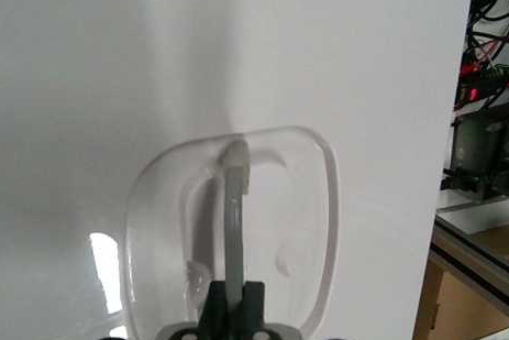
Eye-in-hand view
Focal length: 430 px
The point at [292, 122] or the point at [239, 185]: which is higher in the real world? the point at [239, 185]
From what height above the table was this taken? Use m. around 0.166 metres
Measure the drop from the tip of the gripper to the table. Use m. around 0.040 metres
